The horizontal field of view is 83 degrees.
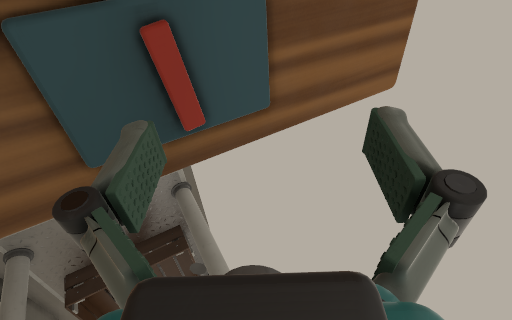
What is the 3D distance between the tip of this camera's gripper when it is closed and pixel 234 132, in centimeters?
17.8

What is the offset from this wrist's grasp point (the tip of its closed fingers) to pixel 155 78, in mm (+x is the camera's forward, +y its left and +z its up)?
(90, 81, 52)

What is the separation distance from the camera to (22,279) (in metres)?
0.815

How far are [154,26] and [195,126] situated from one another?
0.282 feet

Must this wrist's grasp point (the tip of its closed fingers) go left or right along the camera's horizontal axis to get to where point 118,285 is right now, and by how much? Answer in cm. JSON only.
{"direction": "left", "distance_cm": 4.1}

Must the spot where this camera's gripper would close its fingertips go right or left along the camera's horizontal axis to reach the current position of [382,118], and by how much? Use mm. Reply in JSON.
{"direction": "right", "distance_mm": 49}

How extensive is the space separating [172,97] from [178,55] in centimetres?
3.3

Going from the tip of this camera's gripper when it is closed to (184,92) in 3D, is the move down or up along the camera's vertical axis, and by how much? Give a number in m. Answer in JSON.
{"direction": "up", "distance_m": 0.042}

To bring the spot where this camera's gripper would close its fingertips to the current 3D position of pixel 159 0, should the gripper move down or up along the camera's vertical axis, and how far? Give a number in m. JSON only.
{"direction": "up", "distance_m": 0.097}

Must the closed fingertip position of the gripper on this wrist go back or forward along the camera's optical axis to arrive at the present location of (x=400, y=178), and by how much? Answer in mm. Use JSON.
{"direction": "back", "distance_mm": 34}

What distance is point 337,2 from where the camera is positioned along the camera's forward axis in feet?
0.917

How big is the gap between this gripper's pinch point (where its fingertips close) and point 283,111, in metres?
0.198

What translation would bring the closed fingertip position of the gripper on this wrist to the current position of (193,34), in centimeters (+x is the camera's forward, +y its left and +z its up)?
(8.5, 5.1, 8.4)

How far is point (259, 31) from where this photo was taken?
24.5 centimetres

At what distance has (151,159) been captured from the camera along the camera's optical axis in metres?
0.126

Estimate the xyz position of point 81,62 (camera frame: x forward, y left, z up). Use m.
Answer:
(0.197, 0.119, 0.066)

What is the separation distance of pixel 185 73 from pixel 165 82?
17mm

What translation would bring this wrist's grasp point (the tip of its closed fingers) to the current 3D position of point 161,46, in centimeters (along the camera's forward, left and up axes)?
(6.7, 6.9, 6.8)

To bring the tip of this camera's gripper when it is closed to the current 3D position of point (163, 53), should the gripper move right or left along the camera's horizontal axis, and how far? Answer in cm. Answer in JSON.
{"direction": "left", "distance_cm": 6.9}

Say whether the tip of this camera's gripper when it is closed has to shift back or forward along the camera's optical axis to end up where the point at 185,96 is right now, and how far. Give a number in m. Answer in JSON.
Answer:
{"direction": "forward", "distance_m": 0.097}
